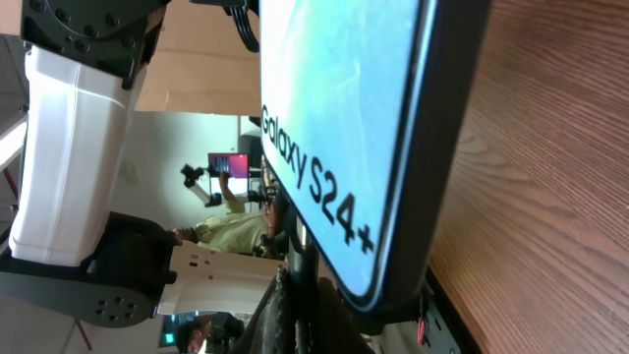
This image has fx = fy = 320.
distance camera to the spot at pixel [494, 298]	0.348 m
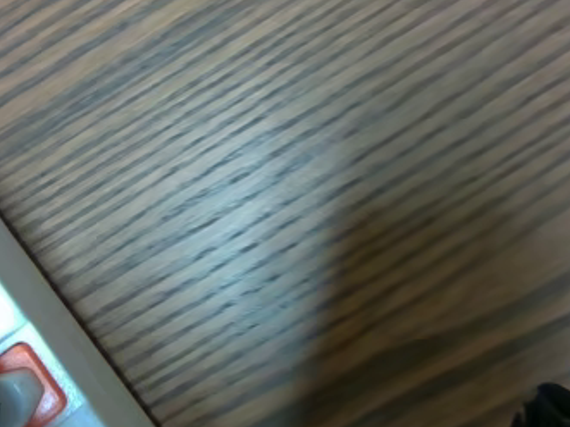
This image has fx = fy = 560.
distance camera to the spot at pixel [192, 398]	0.119 m
